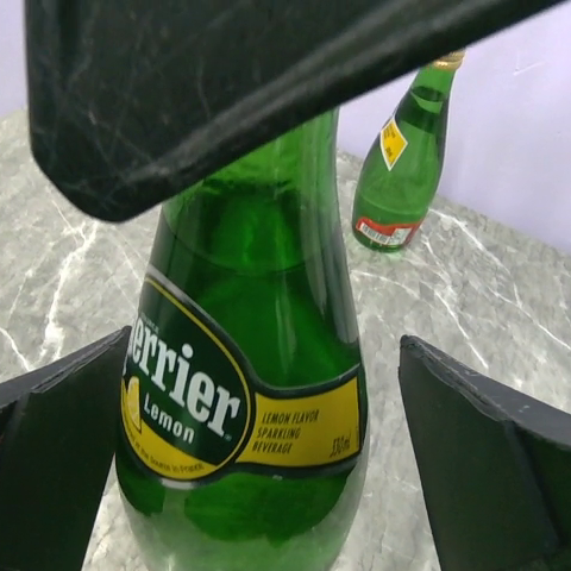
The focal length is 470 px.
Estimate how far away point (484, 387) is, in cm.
9.9
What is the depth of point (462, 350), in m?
0.386
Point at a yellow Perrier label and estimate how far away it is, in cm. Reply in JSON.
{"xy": [204, 419], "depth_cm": 8.4}
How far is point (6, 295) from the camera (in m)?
0.367
